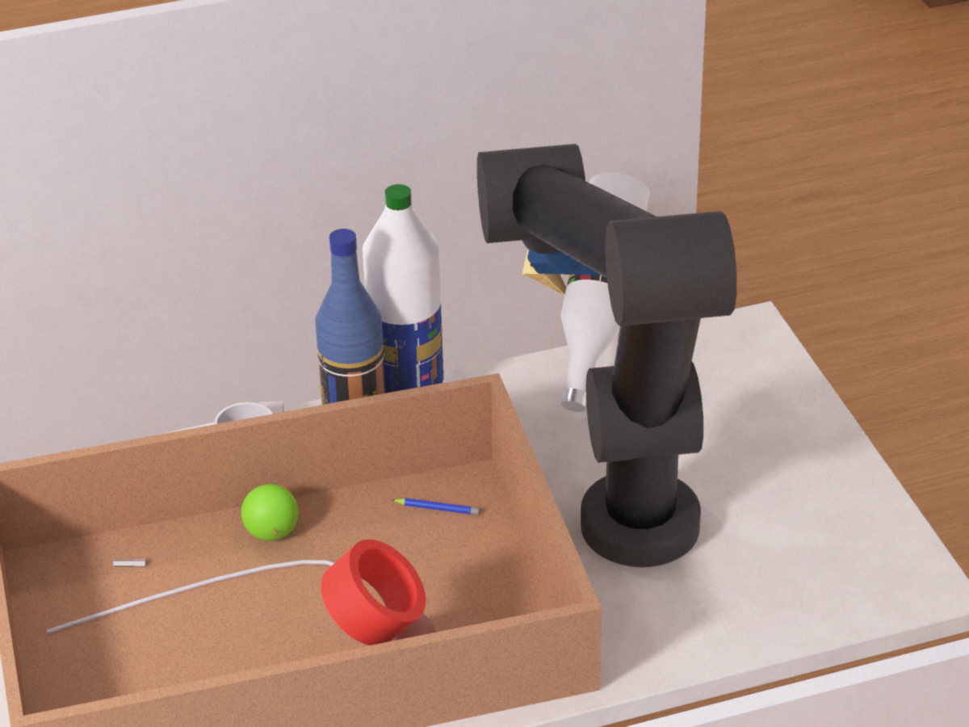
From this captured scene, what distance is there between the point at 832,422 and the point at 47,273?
99.8 centimetres

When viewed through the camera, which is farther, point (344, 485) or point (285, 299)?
point (285, 299)

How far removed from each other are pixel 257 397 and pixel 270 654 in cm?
72.4

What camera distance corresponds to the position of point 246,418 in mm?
2616

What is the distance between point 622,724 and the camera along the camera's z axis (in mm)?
3392

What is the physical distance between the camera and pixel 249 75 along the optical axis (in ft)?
9.356

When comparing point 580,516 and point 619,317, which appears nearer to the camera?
point 619,317

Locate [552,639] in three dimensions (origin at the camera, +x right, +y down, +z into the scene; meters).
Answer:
(0.070, 0.282, 2.377)

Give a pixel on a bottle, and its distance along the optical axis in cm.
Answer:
(348,329), 261.6 cm

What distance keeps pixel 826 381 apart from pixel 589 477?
1.121 ft

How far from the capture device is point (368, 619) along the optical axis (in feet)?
7.675

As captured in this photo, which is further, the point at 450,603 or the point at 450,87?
the point at 450,87

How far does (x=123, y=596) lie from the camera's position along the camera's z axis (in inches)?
100.88

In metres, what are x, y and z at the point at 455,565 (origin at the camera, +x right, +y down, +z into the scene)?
(-0.032, 0.225, 2.592)

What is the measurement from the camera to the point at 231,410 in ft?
8.859

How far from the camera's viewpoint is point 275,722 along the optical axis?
2.345m

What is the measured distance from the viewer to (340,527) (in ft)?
8.673

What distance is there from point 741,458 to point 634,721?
787 mm
